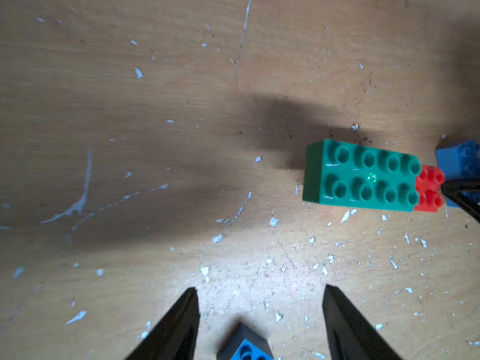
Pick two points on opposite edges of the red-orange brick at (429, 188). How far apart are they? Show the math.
True span ≈ 3.2 cm
Opposite edges: (428, 212), (430, 166)
Apparent span = √((430 − 428)² + (212 − 166)²) = 46 px
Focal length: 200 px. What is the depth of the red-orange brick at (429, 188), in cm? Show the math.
Distance = focal length × true span ÷ apparent span = 200 × 3.2 ÷ 46 = 13.9 cm
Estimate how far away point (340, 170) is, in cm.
11.1
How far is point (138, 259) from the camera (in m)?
0.150
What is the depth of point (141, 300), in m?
0.151
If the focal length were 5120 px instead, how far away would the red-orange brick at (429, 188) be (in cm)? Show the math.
Distance = focal length × true span ÷ apparent span = 5120 × 3.2 ÷ 46 = 356.2 cm
